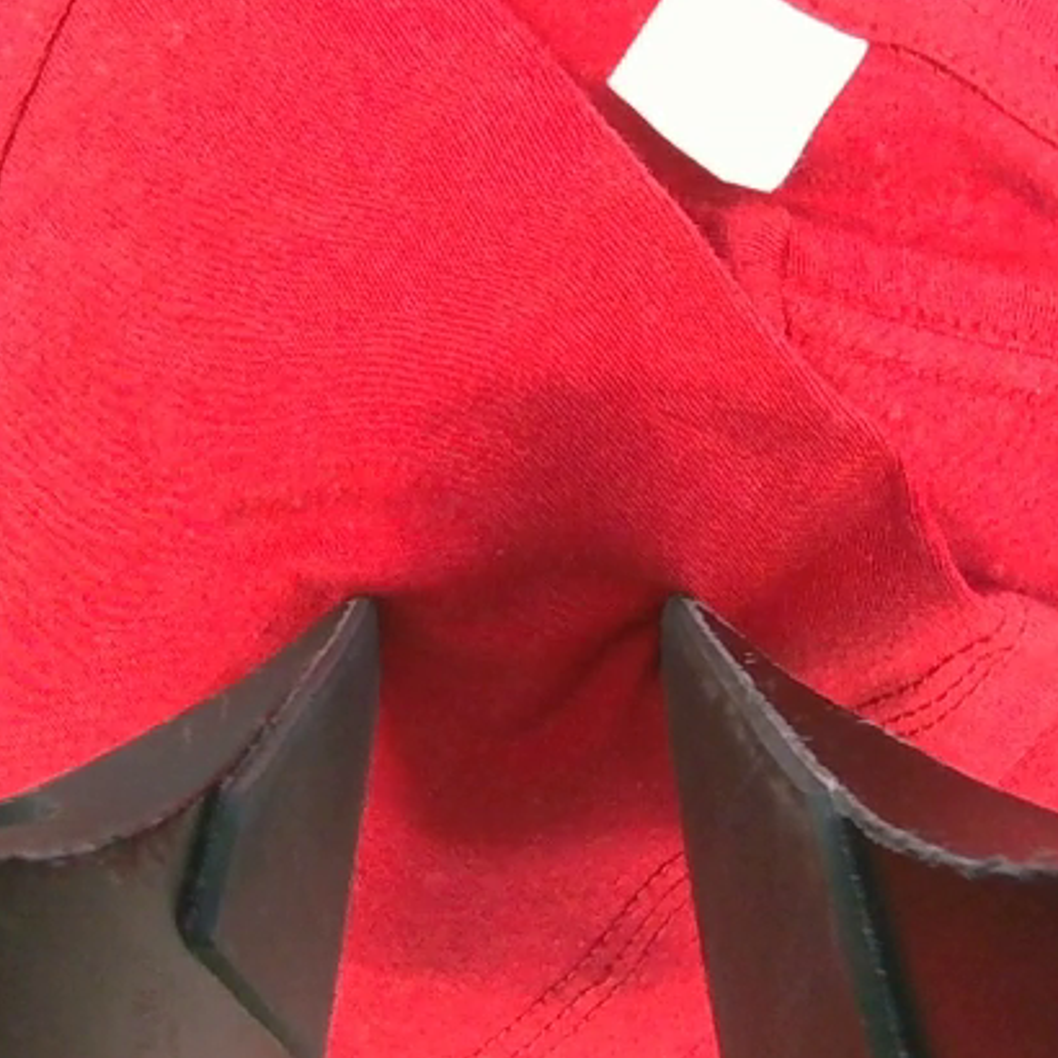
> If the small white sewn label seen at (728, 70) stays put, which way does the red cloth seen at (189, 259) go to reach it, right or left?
right
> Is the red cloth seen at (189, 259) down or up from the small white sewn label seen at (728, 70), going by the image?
down
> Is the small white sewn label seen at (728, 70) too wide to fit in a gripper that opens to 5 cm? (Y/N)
N
